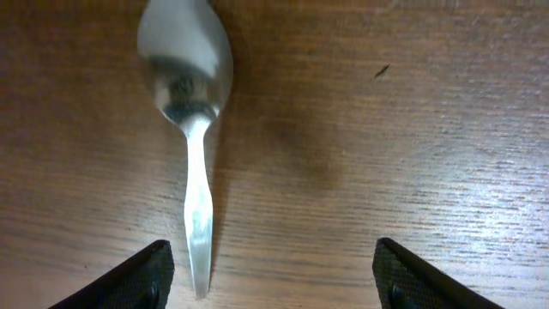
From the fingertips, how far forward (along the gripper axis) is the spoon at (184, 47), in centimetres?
Measured along the approach axis, the fingertips are short of the spoon at (184, 47) by 2.1 cm.
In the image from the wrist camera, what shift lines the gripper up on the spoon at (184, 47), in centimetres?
Pointing the fingers straight at the spoon at (184, 47) calls for a shift of 2.7 cm to the left and 6.4 cm up.
